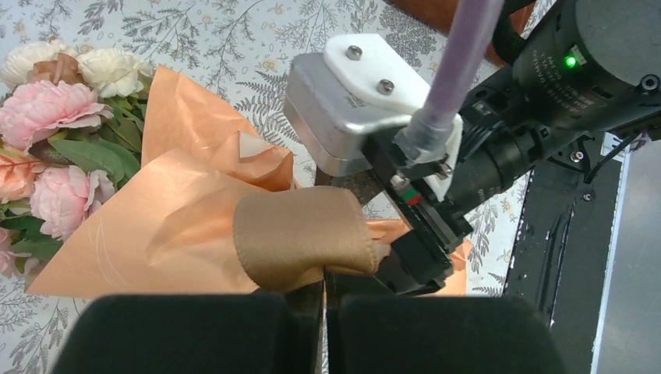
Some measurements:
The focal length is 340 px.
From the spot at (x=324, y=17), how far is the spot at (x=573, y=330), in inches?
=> 19.2
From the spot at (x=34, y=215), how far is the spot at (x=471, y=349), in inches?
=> 13.0
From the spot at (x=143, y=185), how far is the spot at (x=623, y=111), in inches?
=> 10.8
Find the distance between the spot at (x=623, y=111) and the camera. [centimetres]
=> 12.0
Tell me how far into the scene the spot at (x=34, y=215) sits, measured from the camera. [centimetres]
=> 25.6
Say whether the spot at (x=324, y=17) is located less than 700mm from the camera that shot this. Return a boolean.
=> true
